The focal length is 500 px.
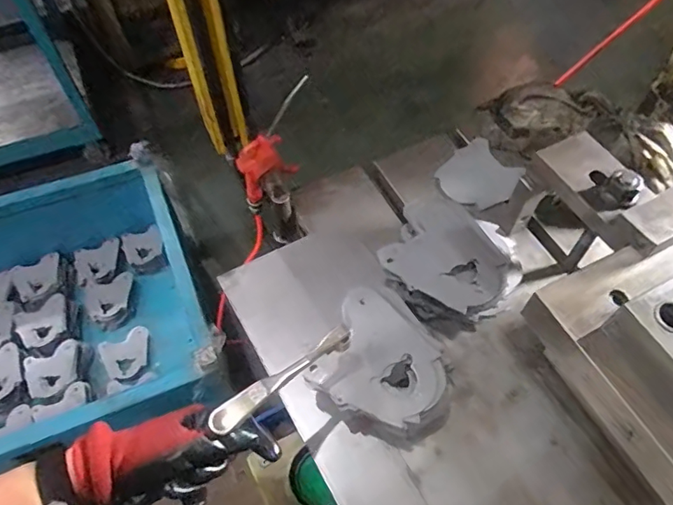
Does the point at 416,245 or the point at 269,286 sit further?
the point at 269,286

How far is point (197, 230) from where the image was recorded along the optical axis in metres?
1.843

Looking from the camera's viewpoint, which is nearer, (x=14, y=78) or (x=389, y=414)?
(x=389, y=414)

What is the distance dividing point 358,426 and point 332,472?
57mm

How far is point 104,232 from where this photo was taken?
1.584 m

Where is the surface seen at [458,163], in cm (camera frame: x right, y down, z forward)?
(19.6, -14.1, 79.5)

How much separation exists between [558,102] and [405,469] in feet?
2.001

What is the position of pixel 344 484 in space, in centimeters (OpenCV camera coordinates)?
(0.9, 25.5, 52.8)

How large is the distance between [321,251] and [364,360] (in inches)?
8.57

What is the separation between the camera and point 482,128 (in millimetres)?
844

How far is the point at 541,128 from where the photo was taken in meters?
0.780

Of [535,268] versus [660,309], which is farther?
[535,268]

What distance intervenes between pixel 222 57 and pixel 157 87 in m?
1.915

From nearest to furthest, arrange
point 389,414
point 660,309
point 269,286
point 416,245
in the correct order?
point 660,309
point 389,414
point 416,245
point 269,286

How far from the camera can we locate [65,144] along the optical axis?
188.5 centimetres

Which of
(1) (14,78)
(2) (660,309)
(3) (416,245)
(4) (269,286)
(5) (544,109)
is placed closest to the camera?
(2) (660,309)

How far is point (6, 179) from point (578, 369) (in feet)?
6.881

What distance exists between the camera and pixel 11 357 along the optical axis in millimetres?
1379

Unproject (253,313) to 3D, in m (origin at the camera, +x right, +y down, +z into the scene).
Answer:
(-0.110, 0.082, 0.658)

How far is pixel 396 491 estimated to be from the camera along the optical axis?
525 millimetres

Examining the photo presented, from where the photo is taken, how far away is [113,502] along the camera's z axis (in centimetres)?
39.8

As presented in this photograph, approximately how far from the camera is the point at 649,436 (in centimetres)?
42.4

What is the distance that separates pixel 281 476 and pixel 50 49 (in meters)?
2.315
